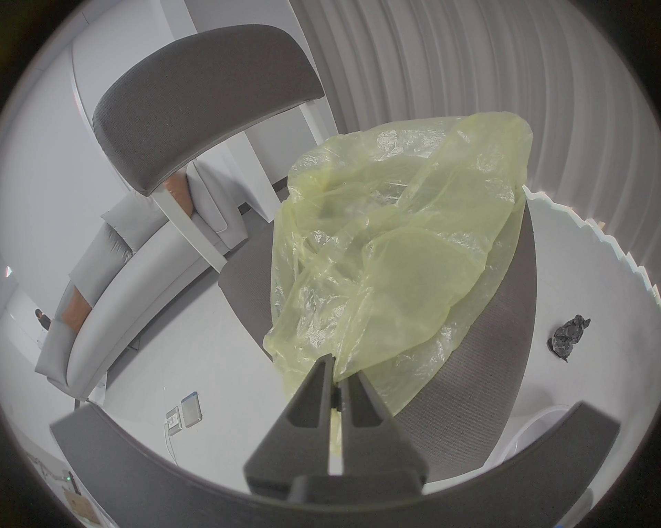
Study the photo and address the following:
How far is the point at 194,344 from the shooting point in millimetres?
732

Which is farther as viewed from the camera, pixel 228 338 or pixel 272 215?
pixel 272 215

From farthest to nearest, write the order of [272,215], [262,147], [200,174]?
[262,147] → [272,215] → [200,174]

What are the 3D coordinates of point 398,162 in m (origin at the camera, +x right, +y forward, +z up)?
(0.087, 0.202, 0.134)

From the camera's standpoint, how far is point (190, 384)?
0.585 m

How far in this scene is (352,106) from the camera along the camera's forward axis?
131.9 cm

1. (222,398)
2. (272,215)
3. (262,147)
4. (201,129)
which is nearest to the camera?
(201,129)

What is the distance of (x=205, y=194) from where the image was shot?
0.724 meters

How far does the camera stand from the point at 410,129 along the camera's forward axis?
0.194 m

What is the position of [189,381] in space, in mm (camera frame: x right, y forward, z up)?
(-657, 593, -540)

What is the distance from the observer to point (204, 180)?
695mm

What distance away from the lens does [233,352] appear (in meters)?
0.647

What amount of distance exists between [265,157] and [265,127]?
11.03 inches

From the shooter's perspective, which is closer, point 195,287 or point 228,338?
point 228,338

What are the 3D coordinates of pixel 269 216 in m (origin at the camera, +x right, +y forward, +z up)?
(-0.382, 1.037, 0.302)

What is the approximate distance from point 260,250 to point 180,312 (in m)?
1.173

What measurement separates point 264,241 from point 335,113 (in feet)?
6.546

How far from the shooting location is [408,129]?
0.195 m

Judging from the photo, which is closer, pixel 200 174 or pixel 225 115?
pixel 225 115

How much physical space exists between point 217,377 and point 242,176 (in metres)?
1.003

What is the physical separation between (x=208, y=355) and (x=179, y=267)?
49.6 cm

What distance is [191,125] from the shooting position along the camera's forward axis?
0.157 m

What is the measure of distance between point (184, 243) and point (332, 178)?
905 mm
